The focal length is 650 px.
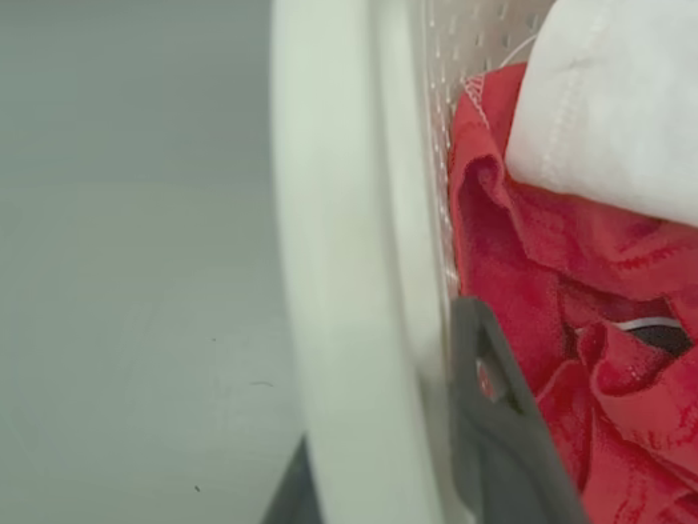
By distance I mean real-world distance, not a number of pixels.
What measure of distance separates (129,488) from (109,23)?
0.554 ft

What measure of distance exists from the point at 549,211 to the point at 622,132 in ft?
0.104

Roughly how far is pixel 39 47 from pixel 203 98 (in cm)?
6.5

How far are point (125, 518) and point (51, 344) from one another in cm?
6.7

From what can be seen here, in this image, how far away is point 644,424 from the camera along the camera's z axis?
149 mm

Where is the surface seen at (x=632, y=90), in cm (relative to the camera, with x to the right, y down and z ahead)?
(6.0, -3.6, 13.3)

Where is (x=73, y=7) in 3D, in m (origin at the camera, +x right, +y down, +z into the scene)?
(-0.101, -0.094, 0.255)

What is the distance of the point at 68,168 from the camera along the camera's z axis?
0.821 feet

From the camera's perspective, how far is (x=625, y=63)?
0.135m

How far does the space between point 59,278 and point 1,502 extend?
0.082 meters

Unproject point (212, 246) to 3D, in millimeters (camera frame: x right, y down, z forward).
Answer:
(-48, -6, 241)

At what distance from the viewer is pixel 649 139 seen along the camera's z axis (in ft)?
0.429

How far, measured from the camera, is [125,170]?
9.77 inches

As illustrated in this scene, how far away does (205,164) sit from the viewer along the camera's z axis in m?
0.244

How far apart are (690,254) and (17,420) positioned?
0.743ft

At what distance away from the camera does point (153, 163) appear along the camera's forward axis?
0.810ft

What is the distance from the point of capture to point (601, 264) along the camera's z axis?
155mm

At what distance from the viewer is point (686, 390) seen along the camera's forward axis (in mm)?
146
